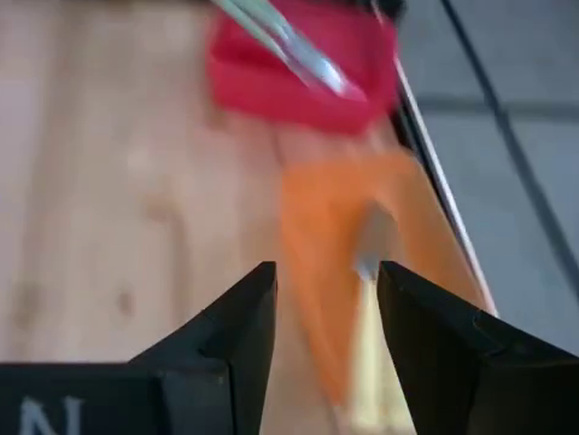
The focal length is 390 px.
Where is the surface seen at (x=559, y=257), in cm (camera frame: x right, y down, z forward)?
(98.3, 14.7, 140.6)

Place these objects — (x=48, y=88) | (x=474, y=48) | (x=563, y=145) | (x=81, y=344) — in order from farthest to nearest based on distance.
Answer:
(x=474, y=48)
(x=563, y=145)
(x=48, y=88)
(x=81, y=344)

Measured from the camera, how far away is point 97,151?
0.359 m

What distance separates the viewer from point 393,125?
0.433 m

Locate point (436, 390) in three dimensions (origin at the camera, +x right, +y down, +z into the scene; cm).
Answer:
(2.9, 3.4, 7.6)

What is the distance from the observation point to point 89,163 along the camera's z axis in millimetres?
352

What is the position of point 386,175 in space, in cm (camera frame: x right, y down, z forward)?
(8.6, -3.7, 35.0)

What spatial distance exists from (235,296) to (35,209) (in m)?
0.312

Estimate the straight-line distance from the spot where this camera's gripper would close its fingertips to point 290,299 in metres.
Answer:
0.223

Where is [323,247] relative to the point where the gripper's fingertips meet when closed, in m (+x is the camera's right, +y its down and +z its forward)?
(0.018, 0.008, 0.241)

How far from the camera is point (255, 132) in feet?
1.317

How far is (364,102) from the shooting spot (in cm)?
36.5

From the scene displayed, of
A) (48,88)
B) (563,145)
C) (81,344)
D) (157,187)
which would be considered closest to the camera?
(81,344)

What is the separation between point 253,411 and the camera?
7.7 centimetres

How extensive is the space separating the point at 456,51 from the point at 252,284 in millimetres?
2137

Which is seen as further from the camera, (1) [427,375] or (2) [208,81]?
(2) [208,81]

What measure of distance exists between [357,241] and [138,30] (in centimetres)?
33.6

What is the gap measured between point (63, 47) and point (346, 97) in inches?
11.71

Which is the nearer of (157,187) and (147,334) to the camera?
(147,334)

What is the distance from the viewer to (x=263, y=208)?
0.362 metres

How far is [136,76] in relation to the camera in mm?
408

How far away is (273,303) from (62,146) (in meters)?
0.339

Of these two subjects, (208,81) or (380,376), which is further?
(208,81)

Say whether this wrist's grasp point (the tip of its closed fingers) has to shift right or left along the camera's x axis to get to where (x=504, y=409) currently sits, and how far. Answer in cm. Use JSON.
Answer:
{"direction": "right", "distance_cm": 1.8}

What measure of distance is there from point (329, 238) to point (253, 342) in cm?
28.5

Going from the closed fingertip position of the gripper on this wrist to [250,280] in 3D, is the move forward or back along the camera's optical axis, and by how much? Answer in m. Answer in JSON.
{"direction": "back", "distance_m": 0.017}

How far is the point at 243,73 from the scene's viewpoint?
0.358m
